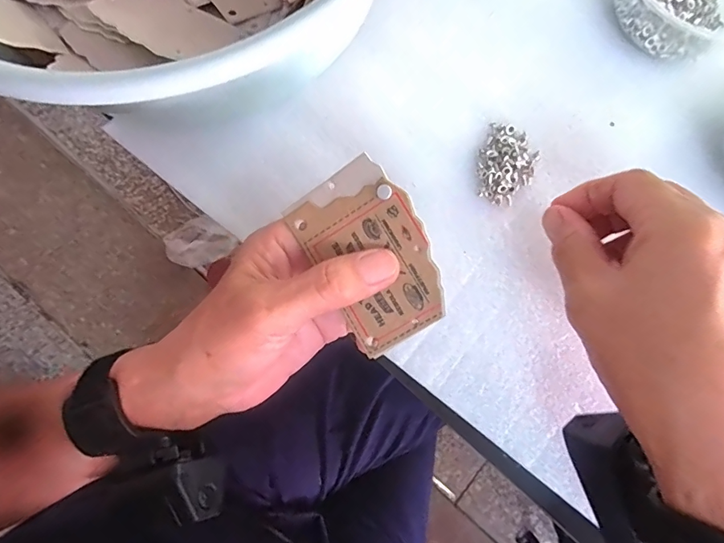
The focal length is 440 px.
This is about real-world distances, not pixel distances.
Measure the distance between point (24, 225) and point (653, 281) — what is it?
1.315m

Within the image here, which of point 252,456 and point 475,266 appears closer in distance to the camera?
point 475,266

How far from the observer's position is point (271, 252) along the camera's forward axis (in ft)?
0.697

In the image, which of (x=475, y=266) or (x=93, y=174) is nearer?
(x=475, y=266)

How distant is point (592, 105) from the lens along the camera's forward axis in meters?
0.293

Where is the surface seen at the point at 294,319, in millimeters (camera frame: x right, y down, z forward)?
(-30, 21, 196)

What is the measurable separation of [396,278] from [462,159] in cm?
11.4

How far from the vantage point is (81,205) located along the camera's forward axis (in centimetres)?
109.7

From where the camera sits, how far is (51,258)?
3.404 feet

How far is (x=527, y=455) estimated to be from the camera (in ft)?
0.801

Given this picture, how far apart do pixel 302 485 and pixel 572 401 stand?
255 mm

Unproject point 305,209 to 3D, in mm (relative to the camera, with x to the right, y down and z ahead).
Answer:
(-27, -30, 215)

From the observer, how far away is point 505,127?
28.4 centimetres

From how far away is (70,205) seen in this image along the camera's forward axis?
1.094m

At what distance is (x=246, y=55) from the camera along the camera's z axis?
185mm

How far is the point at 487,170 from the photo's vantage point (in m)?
0.277

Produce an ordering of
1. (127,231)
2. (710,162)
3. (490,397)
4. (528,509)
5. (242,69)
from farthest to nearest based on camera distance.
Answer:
(127,231) → (528,509) → (710,162) → (490,397) → (242,69)

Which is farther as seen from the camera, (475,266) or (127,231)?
(127,231)

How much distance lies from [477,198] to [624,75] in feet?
0.445

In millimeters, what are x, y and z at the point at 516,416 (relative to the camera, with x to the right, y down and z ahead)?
(87, 81, 248)

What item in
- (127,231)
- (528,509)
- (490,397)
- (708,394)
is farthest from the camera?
(127,231)

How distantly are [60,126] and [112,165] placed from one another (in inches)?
8.05

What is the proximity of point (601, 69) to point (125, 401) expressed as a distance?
350 mm
